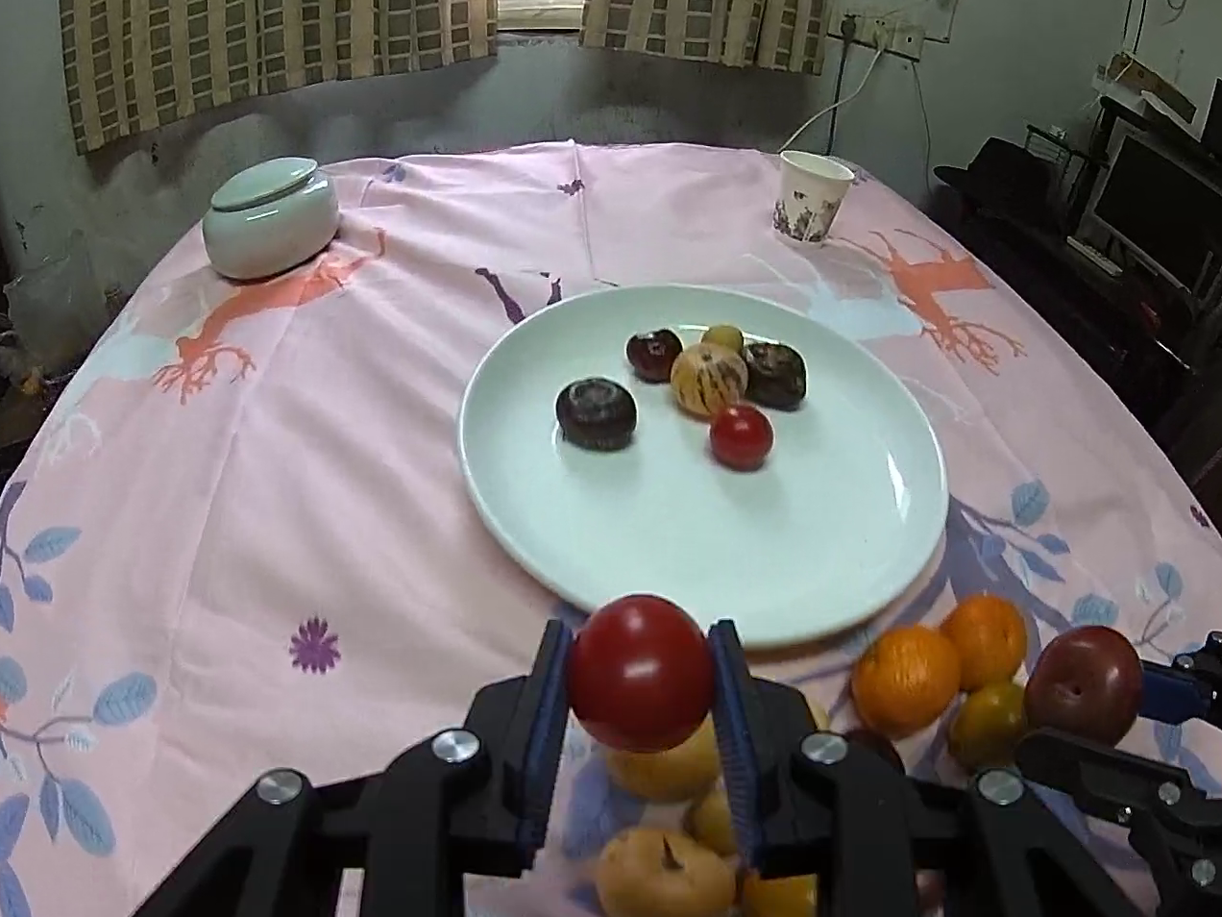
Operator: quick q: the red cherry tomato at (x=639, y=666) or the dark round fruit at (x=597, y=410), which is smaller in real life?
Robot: the red cherry tomato
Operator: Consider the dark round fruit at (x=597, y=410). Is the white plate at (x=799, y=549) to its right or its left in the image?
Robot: right
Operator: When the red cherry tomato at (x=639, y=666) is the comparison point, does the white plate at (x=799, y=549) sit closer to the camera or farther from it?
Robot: farther
